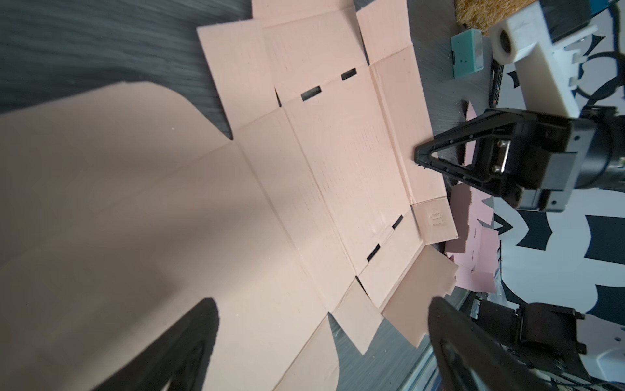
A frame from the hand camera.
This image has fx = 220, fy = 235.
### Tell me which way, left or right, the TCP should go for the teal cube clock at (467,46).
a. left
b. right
b

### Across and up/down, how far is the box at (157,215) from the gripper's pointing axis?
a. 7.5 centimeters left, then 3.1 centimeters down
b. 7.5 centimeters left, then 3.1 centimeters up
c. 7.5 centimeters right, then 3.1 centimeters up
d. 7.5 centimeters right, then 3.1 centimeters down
b

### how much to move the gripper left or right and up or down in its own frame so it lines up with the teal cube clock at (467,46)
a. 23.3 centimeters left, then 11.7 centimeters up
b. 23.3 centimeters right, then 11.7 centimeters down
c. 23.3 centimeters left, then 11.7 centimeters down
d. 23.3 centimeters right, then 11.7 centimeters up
d

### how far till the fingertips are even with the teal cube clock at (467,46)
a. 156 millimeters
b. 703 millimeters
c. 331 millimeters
c

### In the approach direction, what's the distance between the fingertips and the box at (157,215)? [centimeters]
2.4 centimeters

